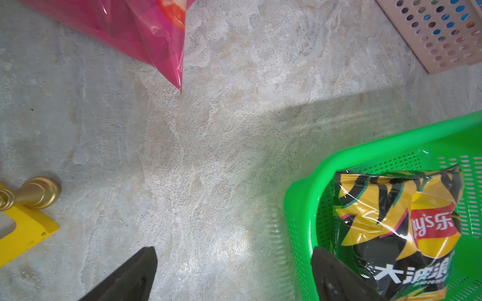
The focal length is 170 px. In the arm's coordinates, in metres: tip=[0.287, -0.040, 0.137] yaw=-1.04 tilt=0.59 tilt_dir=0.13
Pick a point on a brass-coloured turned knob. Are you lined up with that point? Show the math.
Brass-coloured turned knob: at (39, 191)
Spot straight below the gripper: (210, 205)
Offset right in the image ≈ -0.167 m
Offset up in the image ≈ 0.024 m
Image right, in the arm's axes = (cos(yaw), sin(yaw)) = (cos(-1.04), sin(-1.04)) = (0.506, -0.862)
Image up, in the arm's axes = (-sin(yaw), cos(yaw)) = (0.862, 0.506)
Move = offset right × image right + offset up × image up = -0.167 × (0.506, -0.862) + 0.024 × (0.862, 0.506) = (-0.064, 0.156) m
Target = tip + move = (0.287, -0.040) + (-0.064, 0.156) = (0.223, 0.116) m
Distance to move = √((-0.064)² + 0.156²) = 0.169 m
Lined up (within 0.02 m)? 0.169 ≥ 0.02, so no
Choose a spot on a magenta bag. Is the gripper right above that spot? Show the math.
Magenta bag: at (141, 26)
Spot straight below the gripper: (210, 205)
Offset right in the image ≈ -0.064 m
Offset up in the image ≈ 0.146 m
Image right, in the arm's axes = (cos(yaw), sin(yaw)) = (cos(-1.04), sin(-1.04)) = (0.506, -0.862)
Image up, in the arm's axes = (-sin(yaw), cos(yaw)) = (0.862, 0.506)
Move = offset right × image right + offset up × image up = -0.064 × (0.506, -0.862) + 0.146 × (0.862, 0.506) = (0.093, 0.129) m
Target = tip + move = (0.287, -0.040) + (0.093, 0.129) = (0.380, 0.089) m
Distance to move = √(0.093² + 0.129²) = 0.159 m
Lined up (within 0.02 m)? 0.159 ≥ 0.02, so no
